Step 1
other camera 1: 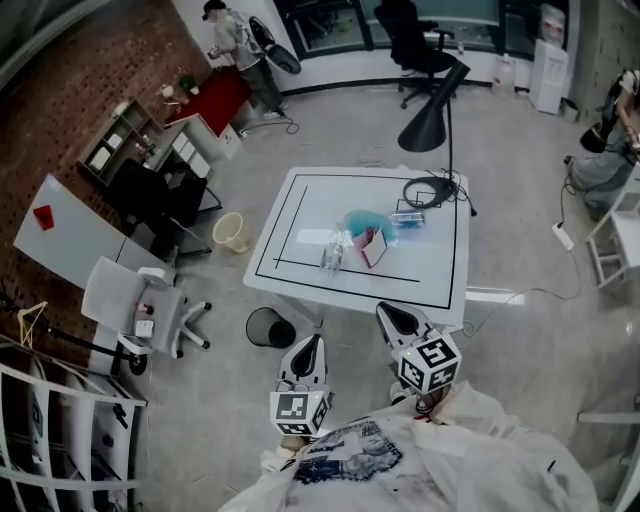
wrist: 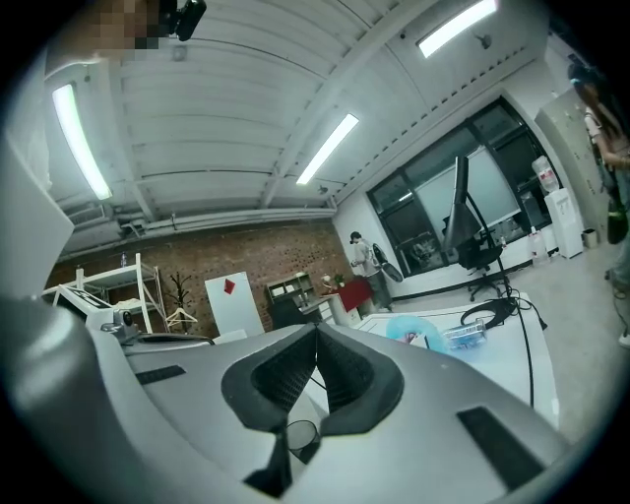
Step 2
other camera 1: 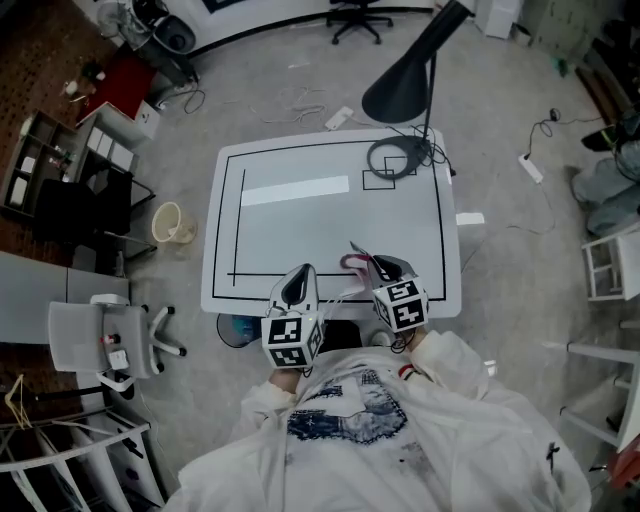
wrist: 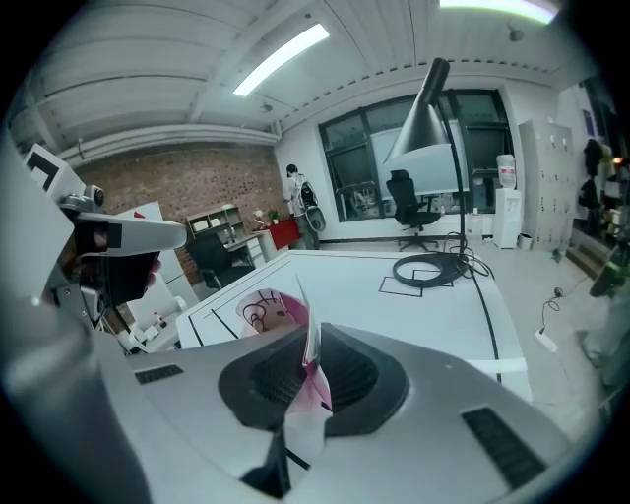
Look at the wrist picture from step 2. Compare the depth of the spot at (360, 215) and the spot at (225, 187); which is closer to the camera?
the spot at (225, 187)

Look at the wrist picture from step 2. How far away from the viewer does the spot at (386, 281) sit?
1.2 feet

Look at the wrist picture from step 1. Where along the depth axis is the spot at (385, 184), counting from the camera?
9.7 feet

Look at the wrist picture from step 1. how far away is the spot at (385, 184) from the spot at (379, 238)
4.0 feet

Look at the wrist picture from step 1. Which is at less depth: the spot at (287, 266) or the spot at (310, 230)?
the spot at (287, 266)

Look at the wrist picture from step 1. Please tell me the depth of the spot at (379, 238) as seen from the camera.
10.0 feet

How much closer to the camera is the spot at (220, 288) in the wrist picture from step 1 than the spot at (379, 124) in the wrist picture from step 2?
1.7 feet

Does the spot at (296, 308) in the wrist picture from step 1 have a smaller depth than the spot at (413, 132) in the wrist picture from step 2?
no

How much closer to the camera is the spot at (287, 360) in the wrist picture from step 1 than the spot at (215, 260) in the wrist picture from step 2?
5.2 feet

